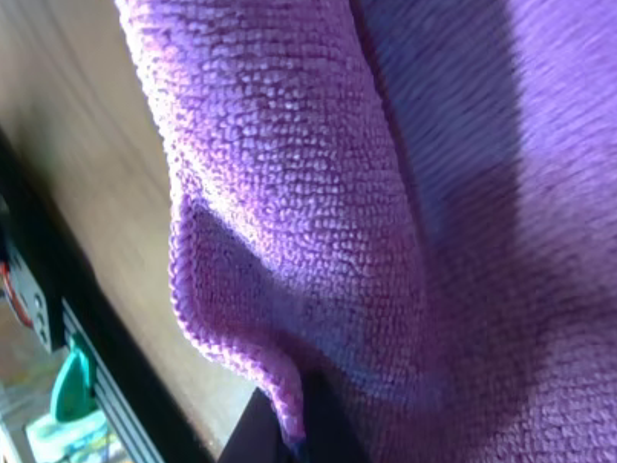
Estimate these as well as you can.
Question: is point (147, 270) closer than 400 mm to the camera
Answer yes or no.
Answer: Yes.

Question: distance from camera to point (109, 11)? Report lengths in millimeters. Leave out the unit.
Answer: 179

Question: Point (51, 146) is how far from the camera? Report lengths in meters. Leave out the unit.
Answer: 0.278

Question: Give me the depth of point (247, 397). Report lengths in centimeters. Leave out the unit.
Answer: 19.7

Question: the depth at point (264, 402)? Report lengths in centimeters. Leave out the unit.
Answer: 7.8

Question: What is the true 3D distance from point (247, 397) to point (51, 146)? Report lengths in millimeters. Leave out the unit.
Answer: 188

